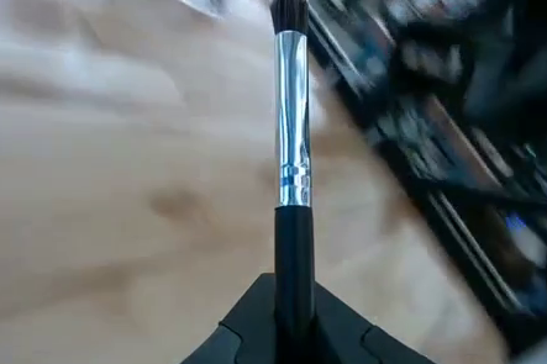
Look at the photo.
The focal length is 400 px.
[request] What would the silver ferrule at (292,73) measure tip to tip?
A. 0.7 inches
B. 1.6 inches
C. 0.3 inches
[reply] B.
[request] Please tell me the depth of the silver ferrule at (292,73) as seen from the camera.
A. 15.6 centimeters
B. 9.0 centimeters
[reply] B.
